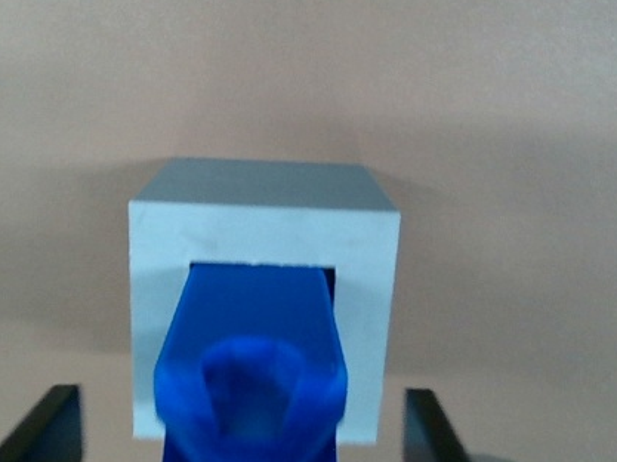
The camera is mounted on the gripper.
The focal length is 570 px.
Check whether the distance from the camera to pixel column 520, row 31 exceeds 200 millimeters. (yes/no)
Yes.

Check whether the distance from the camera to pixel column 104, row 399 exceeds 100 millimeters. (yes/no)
Yes.

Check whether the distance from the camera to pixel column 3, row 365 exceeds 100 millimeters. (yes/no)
Yes.

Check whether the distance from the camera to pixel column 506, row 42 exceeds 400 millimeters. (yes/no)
No.

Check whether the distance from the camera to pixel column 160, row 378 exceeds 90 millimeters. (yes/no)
Yes.

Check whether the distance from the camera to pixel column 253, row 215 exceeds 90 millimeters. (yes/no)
Yes.

